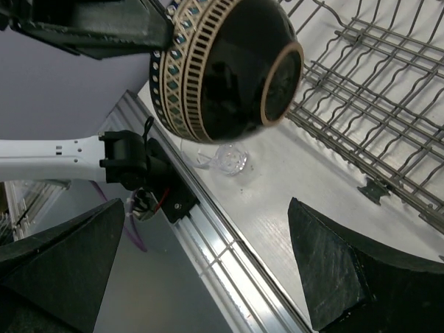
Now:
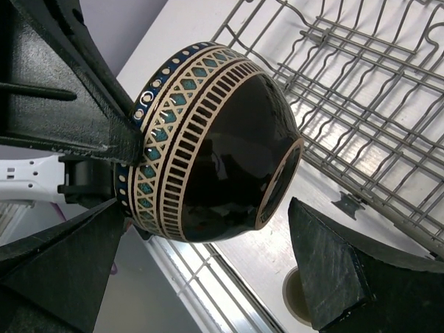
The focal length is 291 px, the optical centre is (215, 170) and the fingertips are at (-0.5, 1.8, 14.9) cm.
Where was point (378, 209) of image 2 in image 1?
[405, 198]
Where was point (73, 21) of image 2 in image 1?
out of view
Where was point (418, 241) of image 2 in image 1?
[442, 230]
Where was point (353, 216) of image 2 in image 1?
[378, 202]
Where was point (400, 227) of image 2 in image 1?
[426, 217]
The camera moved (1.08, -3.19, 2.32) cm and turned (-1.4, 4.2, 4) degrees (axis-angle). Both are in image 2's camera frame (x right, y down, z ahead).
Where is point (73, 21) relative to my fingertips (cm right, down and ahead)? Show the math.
Match in image 1: out of view, so can't triangulate
Depth ≈ 13.1 cm
Right of the camera = (x − centre x) × depth / focal length = (73 − 215) × 13.1 / 291 = -6.4 cm
Down from the camera = (y − centre y) × depth / focal length = (21 − 170) × 13.1 / 291 = -6.7 cm
From the fingertips = (right, down, depth) − fingertips = (-6.4, -6.7, 13.1) − (-0.5, 1.8, 14.9) = (-5.9, -8.5, -1.8) cm
Is that point where the fingertips would close? no
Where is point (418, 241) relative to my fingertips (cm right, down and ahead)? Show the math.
Match in image 1: (442, 230)
Lens distortion: small
With the camera's turn undone = (442, 230) rotated by (1.4, -4.2, -4) degrees = (412, 205)
Parallax in y = 205 − 241 = -36 px
Pixels from centre = 205 − 170 = 35 px
Depth = (focal length × move down − pixels from centre × move ahead) / parallax = (291 × (-3.19) − 35 × 2.32) / (-36) = (-928.29 − 81.2) / (-36) = -1009.49 / (-36) = 28.0 cm
Right of the camera ≈ 19.9 cm
Down from the camera ≈ 7.0 cm
From the fingertips = (right, down, depth) − fingertips = (19.9, 7.0, 28.0) − (-0.5, 1.8, 14.9) = (20.4, 5.2, 13.1) cm
Is that point where the fingertips would close? no
